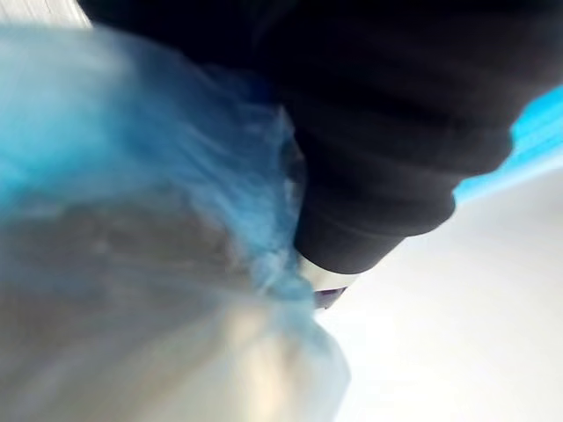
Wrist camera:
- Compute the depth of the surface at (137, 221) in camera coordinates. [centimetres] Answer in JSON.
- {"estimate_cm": 8.1}
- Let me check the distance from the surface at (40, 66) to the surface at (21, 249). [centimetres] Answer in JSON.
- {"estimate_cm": 4.9}
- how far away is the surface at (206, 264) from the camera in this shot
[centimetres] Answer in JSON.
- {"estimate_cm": 8.6}
